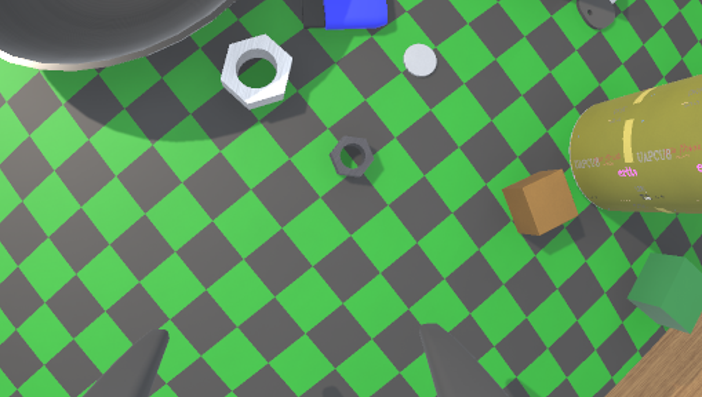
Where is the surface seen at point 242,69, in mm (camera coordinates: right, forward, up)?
(-56, 274, 68)

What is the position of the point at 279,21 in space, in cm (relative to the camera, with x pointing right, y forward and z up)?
(-3.7, 27.7, 9.5)

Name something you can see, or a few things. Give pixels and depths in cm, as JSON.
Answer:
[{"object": "coin", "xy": [419, 59], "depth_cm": 28.6}, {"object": "nut", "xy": [364, 156], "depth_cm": 27.5}, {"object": "plug", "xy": [344, 2], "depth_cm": 27.2}, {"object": "can", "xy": [688, 146], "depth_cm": 19.7}, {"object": "cube", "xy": [541, 201], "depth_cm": 27.0}, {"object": "block", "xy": [670, 291], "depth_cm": 27.5}]

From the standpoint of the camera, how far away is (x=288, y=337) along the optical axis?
27.6 cm

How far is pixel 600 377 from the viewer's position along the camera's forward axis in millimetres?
305

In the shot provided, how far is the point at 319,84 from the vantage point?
0.280 metres

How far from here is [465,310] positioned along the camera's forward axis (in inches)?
11.45

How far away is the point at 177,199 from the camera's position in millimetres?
268

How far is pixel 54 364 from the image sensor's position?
0.256 metres

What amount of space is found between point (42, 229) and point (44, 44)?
9.8 cm

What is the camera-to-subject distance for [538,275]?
298mm

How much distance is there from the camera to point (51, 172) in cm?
25.8
